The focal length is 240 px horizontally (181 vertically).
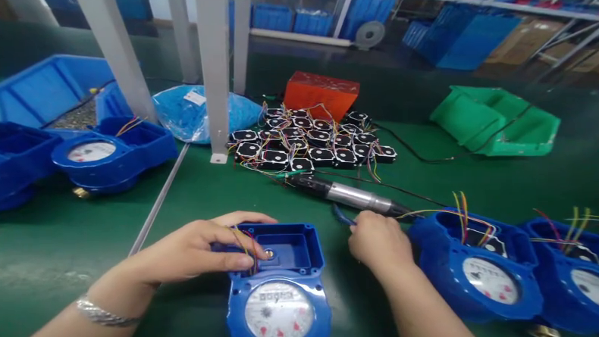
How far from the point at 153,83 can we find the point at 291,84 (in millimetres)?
331

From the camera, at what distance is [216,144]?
1.411 feet

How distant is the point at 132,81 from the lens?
354 millimetres

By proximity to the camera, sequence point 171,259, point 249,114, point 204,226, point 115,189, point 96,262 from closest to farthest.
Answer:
point 171,259 < point 204,226 < point 96,262 < point 115,189 < point 249,114

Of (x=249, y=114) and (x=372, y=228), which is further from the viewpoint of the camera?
(x=249, y=114)

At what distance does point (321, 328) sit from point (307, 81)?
0.590m

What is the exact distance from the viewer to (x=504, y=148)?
1.947 ft

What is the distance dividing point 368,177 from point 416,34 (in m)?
5.311

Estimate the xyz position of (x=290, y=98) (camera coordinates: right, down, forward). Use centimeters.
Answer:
(-2.4, -22.2, 59.1)

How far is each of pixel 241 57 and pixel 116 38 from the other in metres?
0.352

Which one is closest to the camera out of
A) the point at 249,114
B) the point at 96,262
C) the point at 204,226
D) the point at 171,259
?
the point at 171,259

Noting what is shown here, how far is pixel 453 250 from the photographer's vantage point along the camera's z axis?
27.5 cm

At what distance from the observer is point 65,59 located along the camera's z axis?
44.8 centimetres

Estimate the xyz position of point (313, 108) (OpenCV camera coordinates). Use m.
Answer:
(0.030, -0.192, 0.598)

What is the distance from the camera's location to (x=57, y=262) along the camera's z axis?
24.8cm

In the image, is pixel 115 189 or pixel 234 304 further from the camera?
pixel 115 189

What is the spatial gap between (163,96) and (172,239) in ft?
1.367

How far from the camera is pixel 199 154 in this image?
17.64 inches

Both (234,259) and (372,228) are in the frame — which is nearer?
(234,259)

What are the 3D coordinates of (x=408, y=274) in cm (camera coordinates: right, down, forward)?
(11.2, 14.7, 25.9)

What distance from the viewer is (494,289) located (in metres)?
0.255

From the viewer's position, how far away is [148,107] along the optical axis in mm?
407

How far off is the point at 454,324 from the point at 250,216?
0.231m
